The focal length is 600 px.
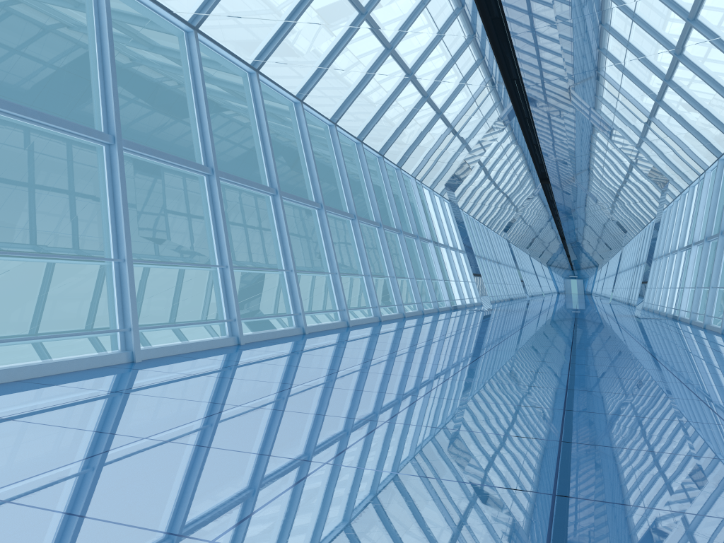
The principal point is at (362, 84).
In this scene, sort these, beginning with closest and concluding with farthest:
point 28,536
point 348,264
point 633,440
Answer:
point 28,536 → point 633,440 → point 348,264

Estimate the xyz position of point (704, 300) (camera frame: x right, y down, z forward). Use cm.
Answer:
(1483, 932, 2592)

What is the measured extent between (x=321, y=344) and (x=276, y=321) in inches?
1020

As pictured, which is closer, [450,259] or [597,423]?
[597,423]

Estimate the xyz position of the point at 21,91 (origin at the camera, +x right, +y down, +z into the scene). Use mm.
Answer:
(-28424, 551, 49980)

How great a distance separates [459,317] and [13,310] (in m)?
41.4

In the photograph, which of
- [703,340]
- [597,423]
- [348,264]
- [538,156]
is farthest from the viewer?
[348,264]

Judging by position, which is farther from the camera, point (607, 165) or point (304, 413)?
point (607, 165)

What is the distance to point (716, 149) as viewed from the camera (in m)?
15.7

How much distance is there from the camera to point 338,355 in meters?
6.75

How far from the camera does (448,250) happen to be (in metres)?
21.2

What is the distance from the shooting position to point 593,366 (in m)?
6.56

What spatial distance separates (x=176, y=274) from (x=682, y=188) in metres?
30.8

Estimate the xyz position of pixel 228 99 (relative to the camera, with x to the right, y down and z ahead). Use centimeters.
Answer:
(-958, 103, 4303)

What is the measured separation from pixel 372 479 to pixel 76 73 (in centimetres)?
5281

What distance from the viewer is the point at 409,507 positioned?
226cm

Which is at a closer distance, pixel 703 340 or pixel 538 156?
pixel 703 340

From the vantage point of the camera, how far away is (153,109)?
45863 mm

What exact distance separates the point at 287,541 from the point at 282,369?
12.8ft

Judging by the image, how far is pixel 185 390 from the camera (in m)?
4.41

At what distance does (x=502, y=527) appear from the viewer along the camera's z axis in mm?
2106

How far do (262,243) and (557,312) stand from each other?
61.3ft

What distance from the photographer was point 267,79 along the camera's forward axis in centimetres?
1152
